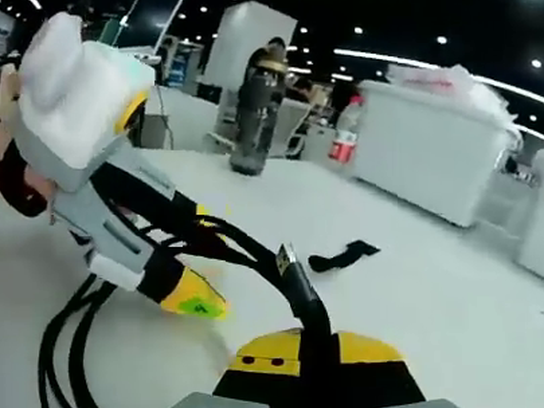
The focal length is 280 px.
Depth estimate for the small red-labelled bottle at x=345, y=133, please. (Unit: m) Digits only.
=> 0.760
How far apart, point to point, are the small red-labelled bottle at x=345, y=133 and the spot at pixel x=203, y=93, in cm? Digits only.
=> 483.2
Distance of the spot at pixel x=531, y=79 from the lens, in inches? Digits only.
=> 109.3
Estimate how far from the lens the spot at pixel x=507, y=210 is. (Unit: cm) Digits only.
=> 70.3
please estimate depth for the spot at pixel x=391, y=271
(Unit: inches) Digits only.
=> 12.1
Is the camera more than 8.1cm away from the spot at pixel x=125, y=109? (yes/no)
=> yes
